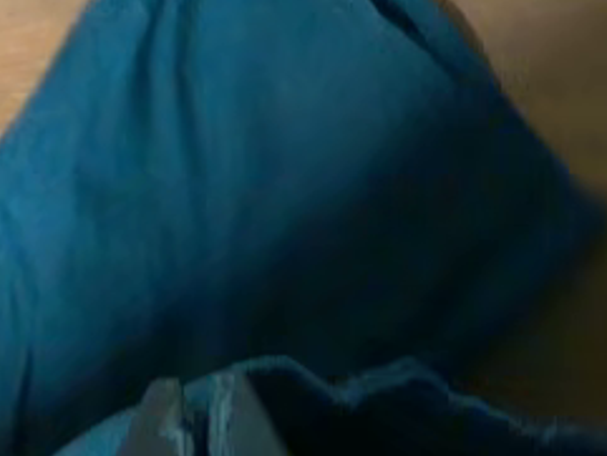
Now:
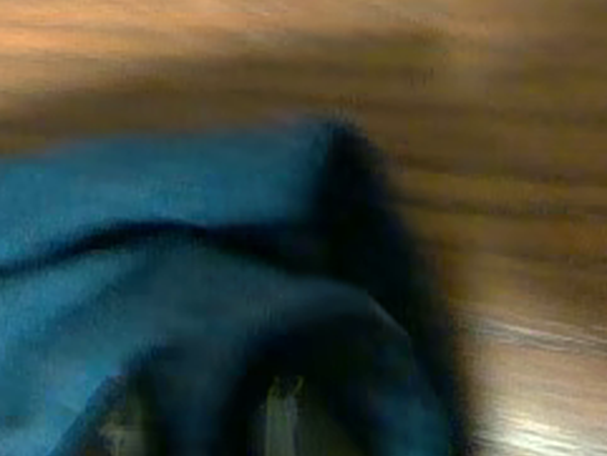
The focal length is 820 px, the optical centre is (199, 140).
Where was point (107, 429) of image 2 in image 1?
on the gripper
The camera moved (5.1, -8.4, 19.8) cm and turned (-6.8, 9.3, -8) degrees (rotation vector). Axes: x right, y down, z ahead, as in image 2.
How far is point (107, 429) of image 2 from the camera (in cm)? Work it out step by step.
In image 1: it moves with the camera, so can't triangulate
Depth ≈ 7.8 cm
